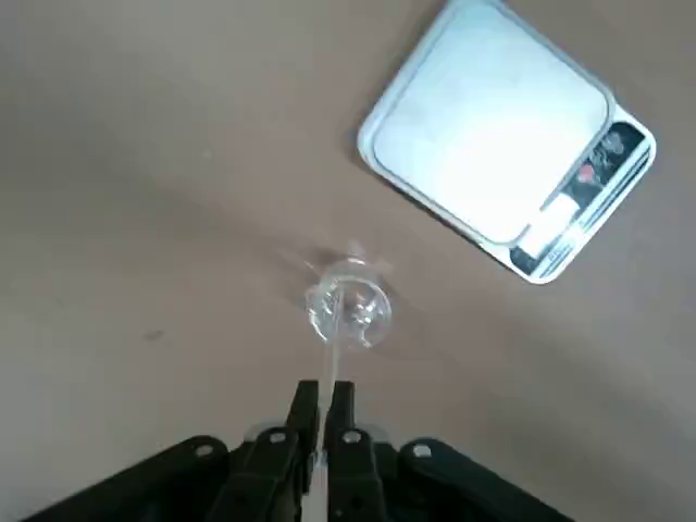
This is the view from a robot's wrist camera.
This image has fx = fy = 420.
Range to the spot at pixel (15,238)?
0.370 meters
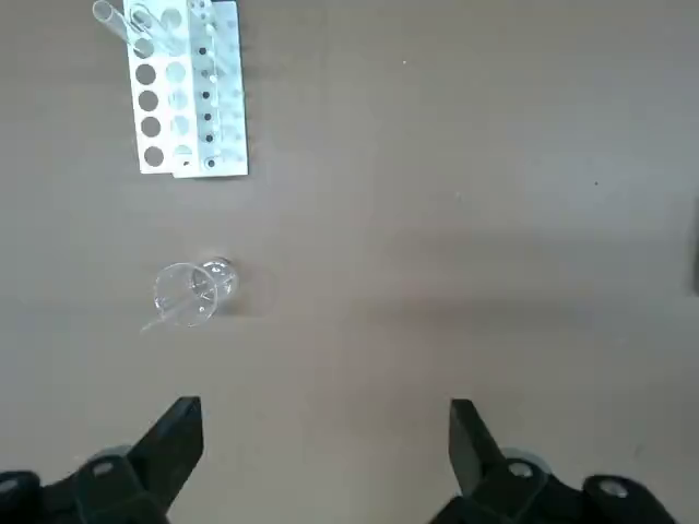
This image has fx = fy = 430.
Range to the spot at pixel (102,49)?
0.562 meters
